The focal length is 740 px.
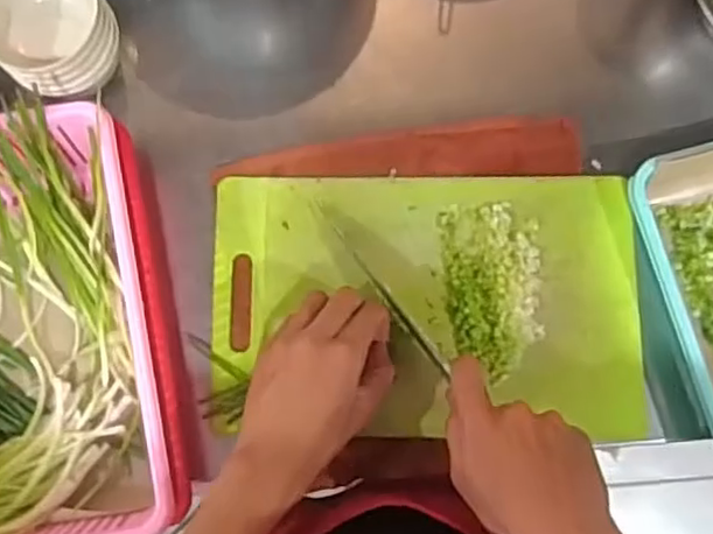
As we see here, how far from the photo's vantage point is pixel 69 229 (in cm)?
55.4

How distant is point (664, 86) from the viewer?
720mm

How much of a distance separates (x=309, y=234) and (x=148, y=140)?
16.4 cm

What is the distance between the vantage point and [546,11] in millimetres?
643

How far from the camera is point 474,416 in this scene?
473 mm

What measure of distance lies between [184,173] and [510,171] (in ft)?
0.899

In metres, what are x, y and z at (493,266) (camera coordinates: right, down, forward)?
(0.105, 0.000, 0.575)

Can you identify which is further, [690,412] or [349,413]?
[690,412]

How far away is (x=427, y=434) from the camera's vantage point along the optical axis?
22.19 inches

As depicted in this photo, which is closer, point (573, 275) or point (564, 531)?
point (564, 531)

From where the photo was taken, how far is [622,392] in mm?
563

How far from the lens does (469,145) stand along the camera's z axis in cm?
60.8

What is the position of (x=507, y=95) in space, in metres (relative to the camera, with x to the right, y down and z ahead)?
(0.132, -0.151, 0.659)

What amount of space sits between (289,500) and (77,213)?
0.898ft

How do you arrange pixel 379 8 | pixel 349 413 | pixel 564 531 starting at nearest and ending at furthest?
pixel 564 531 → pixel 349 413 → pixel 379 8

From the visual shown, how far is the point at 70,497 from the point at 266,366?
0.604 ft

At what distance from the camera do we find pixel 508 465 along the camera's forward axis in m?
0.450

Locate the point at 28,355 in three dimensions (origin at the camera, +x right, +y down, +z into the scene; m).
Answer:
(-0.258, 0.069, 0.566)

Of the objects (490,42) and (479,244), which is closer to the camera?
(479,244)

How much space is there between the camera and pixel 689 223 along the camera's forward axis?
1.971 feet

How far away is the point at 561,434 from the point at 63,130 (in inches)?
16.03

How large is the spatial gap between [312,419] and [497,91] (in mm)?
349

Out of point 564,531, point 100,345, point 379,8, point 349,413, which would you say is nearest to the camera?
point 564,531
